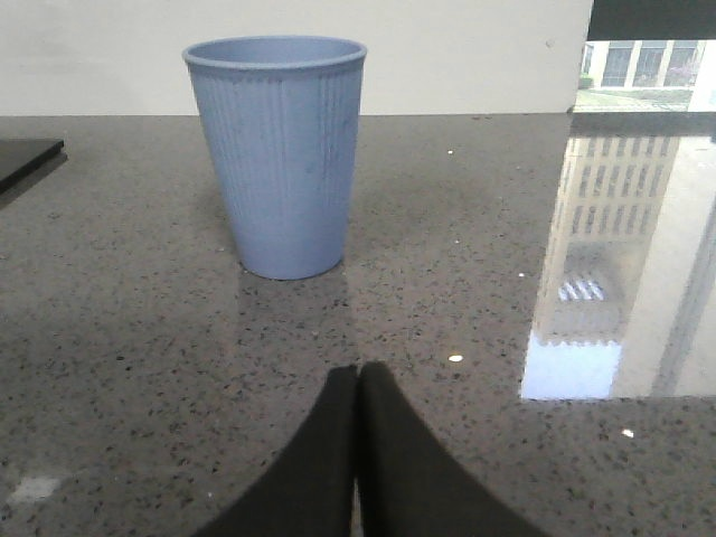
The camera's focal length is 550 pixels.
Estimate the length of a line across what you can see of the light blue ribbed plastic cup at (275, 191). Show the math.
True size: about 12.4 cm
Opposite edges: (275, 36), (275, 278)
Apparent size = 278 - 36 = 242 px
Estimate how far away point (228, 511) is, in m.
0.066
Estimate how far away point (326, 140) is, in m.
0.240
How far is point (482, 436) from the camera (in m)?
0.190
